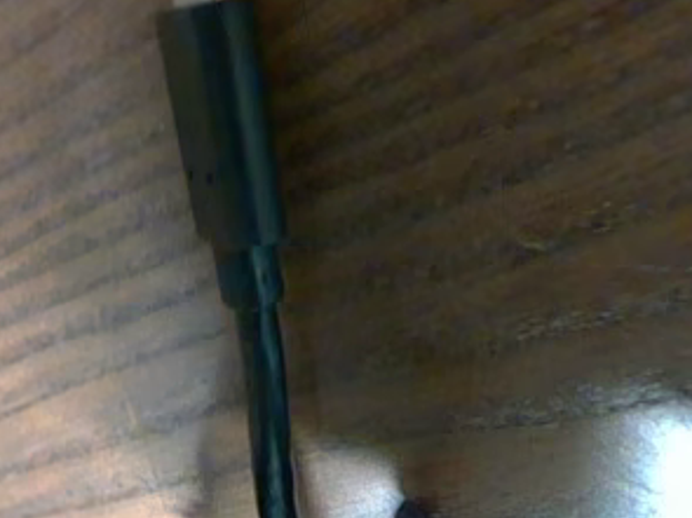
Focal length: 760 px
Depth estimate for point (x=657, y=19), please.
67 mm
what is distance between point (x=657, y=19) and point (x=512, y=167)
17 mm
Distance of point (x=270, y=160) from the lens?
75 mm
